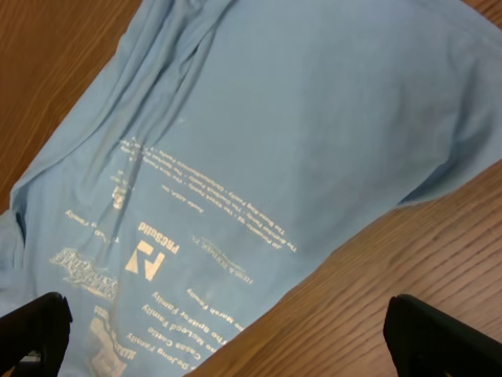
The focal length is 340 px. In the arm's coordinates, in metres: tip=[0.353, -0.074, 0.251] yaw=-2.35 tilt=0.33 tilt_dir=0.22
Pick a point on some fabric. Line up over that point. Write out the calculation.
Fabric: pixel (277, 116)
Where the gripper would land: (301, 159)
Gap right in the picture ~ -0.025 m
Gap up in the picture ~ 0.041 m
Picture right, in the arm's axes = (cos(yaw), sin(yaw)) = (cos(-2.35), sin(-2.35)) = (-0.703, -0.711)
Picture up, in the arm's axes = (-sin(yaw), cos(yaw)) = (0.711, -0.703)
Move = gap right * picture right + gap up * picture up = -0.025 * (-0.703, -0.711) + 0.041 * (0.711, -0.703) = (0.047, -0.011) m
New position = tip + move = (0.353, -0.074) + (0.047, -0.011) = (0.400, -0.085) m
Length of the move = sqrt(0.047**2 + (-0.011)**2) = 0.048 m
Lined up before the move (within 0.02 m)? 0.048 >= 0.02, so no
